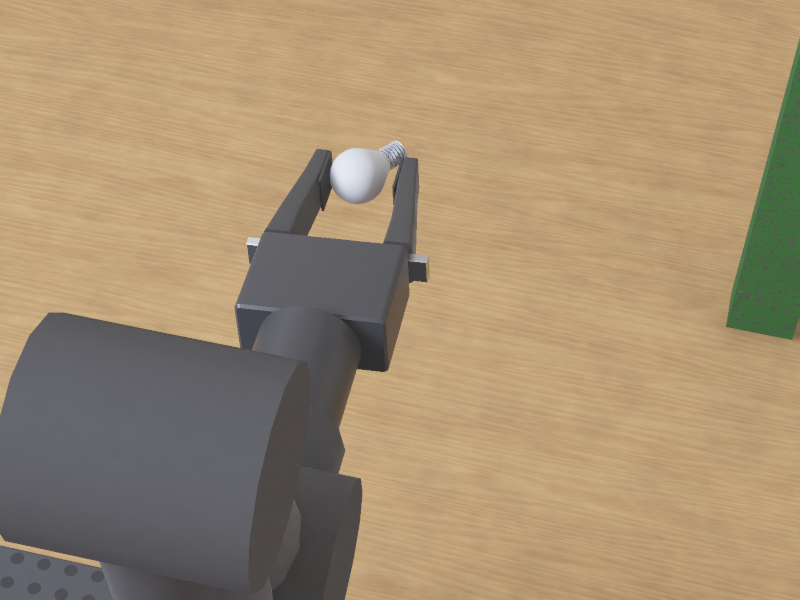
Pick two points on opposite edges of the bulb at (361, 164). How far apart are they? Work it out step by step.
Actual span: about 2.8 cm
Opposite edges: (344, 151), (384, 181)
Span in the image = sqrt((384 - 344)^2 + (181 - 151)^2) = 50 px
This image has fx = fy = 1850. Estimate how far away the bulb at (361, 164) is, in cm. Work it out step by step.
Distance = focal length * actual span / span in the image = 1850 * 2.8 / 50 = 103.6 cm
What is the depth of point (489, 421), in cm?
205.6
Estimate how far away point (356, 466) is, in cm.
201.3
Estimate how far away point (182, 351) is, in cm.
65.9
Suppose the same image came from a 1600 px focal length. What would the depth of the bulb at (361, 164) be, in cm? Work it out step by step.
Distance = focal length * actual span / span in the image = 1600 * 2.8 / 50 = 89.6 cm
